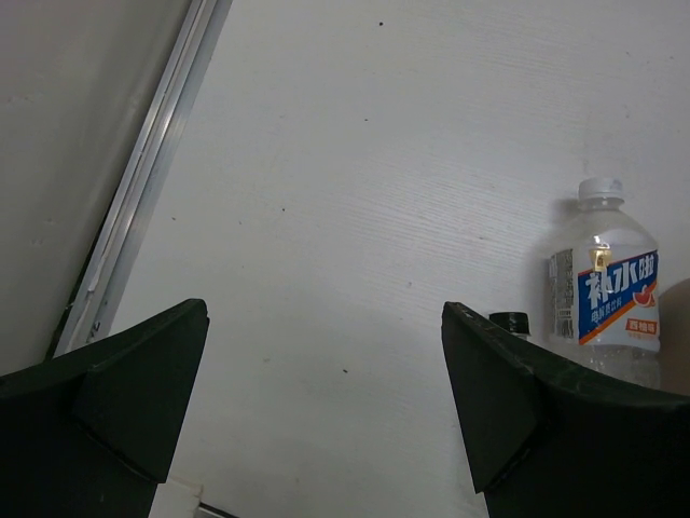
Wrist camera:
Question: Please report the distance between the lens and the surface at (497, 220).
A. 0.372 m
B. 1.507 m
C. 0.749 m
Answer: A

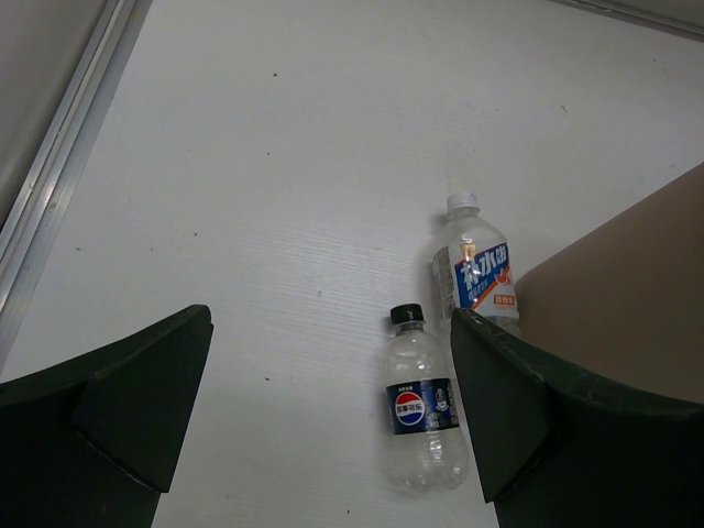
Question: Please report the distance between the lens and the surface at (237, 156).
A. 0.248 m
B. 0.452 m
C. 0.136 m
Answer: B

